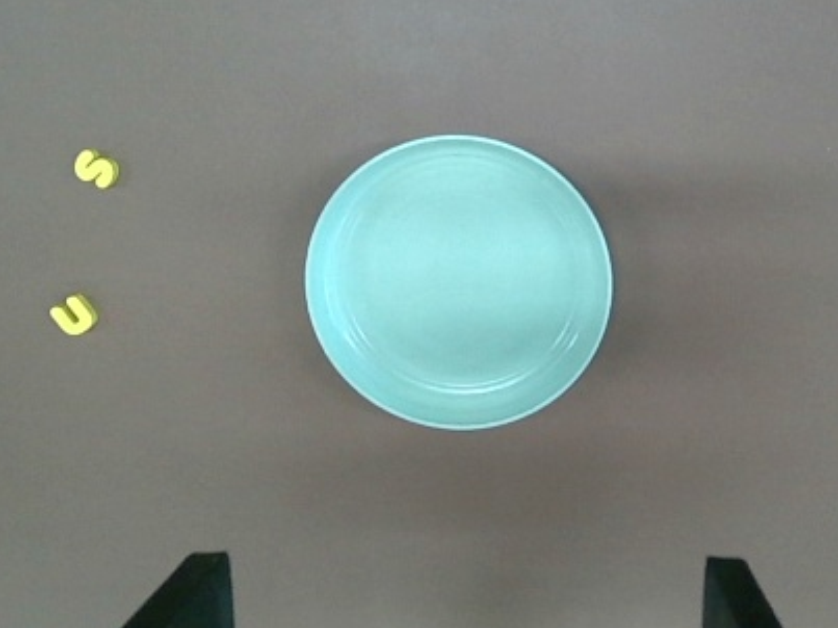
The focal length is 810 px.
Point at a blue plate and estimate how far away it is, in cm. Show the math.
Location: (456, 258)
Edge pixels: (306, 282), (610, 282)
Span in the image = 610 − 306 = 304 px
True span ≈ 19.7 cm
Depth = focal length × true span / span in the image = 810 × 19.7 / 304 = 52.5 cm
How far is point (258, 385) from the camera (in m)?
0.565
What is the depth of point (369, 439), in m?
0.576
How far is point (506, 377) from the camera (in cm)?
55.3
